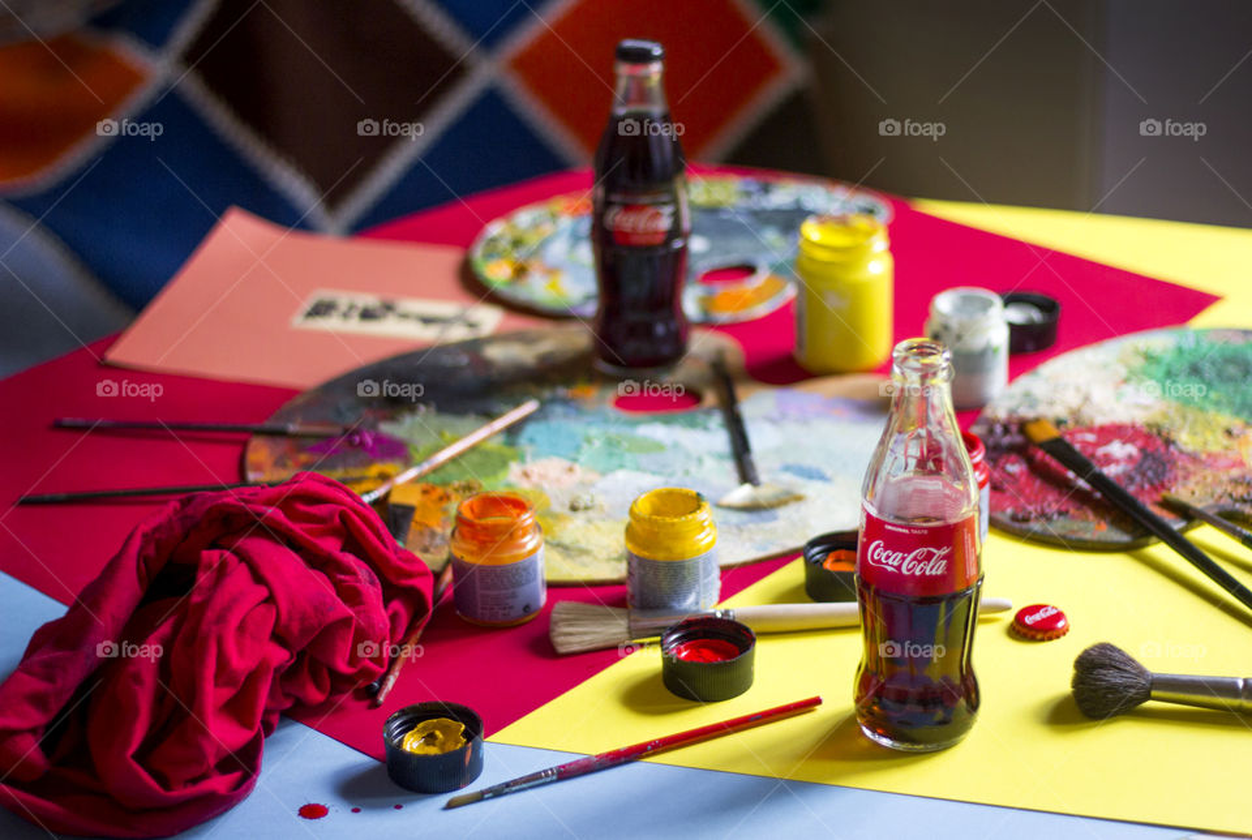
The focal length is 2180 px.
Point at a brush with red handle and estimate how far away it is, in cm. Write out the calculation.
Pixel: (631, 751)
Edge pixels: (444, 806), (819, 699)
Size in pixels = sqrt((819 - 444)^2 + (806 - 699)^2) = 390 px
Physical size: about 17.6 cm
Depth = focal length * physical size / size in pixels = 2180 * 17.6 / 390 = 98.4 cm
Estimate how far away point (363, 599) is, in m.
1.022
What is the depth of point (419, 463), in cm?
121.1
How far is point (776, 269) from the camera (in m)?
1.451
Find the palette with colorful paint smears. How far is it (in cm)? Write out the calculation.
Pixel: (595, 442)
Edge pixels: (256, 437), (866, 463)
Size in pixels = sqrt((866 - 256)^2 + (463 - 437)^2) = 611 px
Physical size: about 34.6 cm
Depth = focal length * physical size / size in pixels = 2180 * 34.6 / 611 = 123.5 cm
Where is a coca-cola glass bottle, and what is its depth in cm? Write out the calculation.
Pixel: (917, 565)
Edge pixels: (917, 749), (921, 342)
Size in pixels = sqrt((921 - 917)^2 + (749 - 342)^2) = 407 px
Physical size: about 18.2 cm
Depth = focal length * physical size / size in pixels = 2180 * 18.2 / 407 = 97.5 cm
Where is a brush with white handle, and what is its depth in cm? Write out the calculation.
Pixel: (763, 617)
Edge pixels: (548, 629), (1010, 605)
Size in pixels = sqrt((1010 - 548)^2 + (629 - 605)^2) = 463 px
Physical size: about 22.4 cm
Depth = focal length * physical size / size in pixels = 2180 * 22.4 / 463 = 105.5 cm
